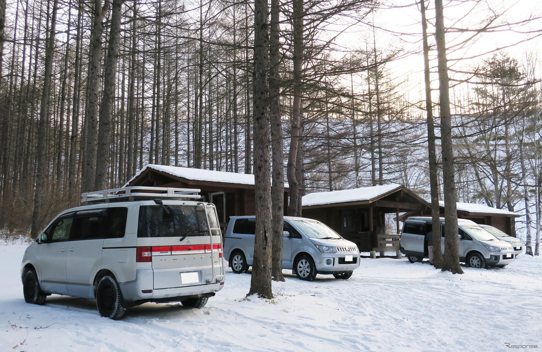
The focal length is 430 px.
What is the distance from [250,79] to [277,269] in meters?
4.93

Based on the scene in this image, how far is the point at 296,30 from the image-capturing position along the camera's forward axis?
34.4ft

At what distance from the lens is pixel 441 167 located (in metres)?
14.6

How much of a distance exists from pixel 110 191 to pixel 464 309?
7.12 m

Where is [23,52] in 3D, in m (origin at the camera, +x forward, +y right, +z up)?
(32.09, -18.64, 9.33)

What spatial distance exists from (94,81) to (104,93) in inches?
37.8

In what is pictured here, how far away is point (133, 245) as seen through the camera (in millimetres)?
6477

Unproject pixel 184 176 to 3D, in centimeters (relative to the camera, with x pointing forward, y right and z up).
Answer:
(1909, -385, -1)

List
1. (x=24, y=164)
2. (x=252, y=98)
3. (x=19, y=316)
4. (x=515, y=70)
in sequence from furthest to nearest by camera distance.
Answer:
(x=24, y=164) → (x=515, y=70) → (x=252, y=98) → (x=19, y=316)

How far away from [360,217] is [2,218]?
70.3 feet

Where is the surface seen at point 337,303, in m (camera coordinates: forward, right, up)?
(8.61, 1.34, -2.58)

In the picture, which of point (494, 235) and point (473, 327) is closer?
point (473, 327)

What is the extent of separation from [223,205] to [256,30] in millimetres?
15386

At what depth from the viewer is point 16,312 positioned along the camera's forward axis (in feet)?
23.3

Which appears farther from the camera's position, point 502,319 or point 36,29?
point 36,29

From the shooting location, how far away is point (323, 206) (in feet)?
81.8

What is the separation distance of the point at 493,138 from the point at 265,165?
2946 centimetres

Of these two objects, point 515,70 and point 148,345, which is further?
point 515,70

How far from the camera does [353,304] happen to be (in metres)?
8.59

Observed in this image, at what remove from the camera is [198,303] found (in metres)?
7.61

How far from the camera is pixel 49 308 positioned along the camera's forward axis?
7570mm

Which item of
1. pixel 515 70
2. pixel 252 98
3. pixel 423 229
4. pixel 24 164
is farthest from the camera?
pixel 24 164

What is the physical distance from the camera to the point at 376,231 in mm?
25953
